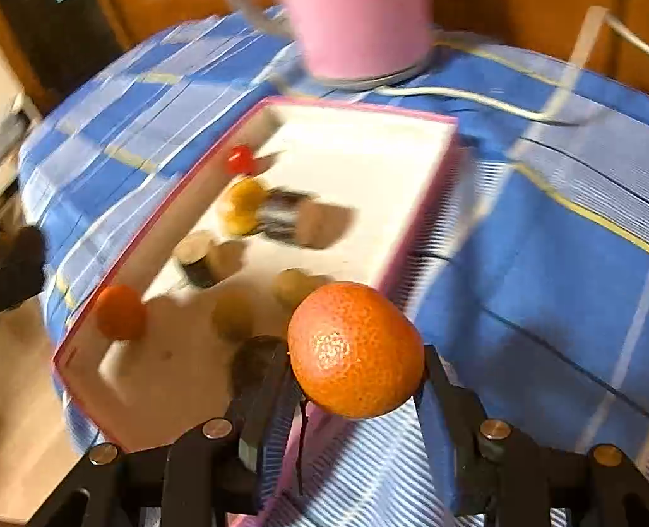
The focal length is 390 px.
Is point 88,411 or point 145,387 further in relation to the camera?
point 145,387

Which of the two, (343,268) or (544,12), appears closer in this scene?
(343,268)

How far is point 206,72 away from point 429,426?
0.57 meters

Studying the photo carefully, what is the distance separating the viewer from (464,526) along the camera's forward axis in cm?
14.3

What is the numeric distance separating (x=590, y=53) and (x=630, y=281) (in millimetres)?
292

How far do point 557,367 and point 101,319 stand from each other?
0.918ft

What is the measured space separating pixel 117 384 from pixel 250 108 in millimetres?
284

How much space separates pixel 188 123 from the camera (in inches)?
16.90

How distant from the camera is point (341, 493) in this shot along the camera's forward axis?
0.542ft

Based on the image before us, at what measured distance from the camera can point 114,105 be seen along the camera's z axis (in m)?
0.57

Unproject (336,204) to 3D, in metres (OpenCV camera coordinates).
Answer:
(0.008, -0.042, 0.276)

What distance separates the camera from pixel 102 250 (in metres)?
0.32

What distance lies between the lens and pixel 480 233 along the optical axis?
0.23 meters

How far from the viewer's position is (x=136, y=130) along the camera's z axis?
1.538 ft

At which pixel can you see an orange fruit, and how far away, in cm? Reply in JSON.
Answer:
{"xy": [120, 313], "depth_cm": 23.0}

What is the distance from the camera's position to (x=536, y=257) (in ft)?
0.70

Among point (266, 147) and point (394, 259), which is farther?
point (266, 147)

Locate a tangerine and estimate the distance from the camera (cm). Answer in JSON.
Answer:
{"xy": [355, 349], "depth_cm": 9.4}

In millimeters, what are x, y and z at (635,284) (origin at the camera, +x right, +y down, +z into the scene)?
(196, 15, 188)
